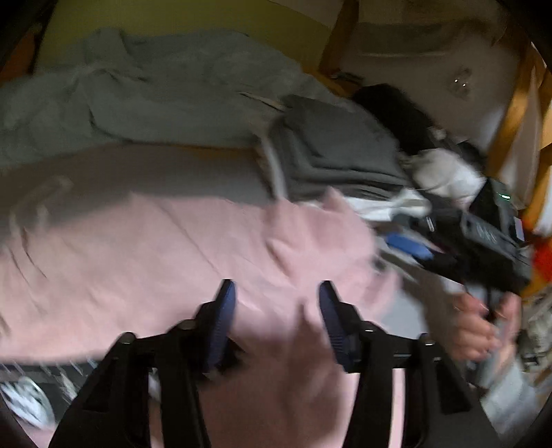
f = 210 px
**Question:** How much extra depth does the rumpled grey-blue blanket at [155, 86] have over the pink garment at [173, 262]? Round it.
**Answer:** 16 cm.

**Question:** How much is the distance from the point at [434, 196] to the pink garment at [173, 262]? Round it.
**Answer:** 52 cm.

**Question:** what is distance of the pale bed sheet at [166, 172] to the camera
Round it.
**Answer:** 28 cm.

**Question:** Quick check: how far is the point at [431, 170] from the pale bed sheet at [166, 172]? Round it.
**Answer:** 57 cm.

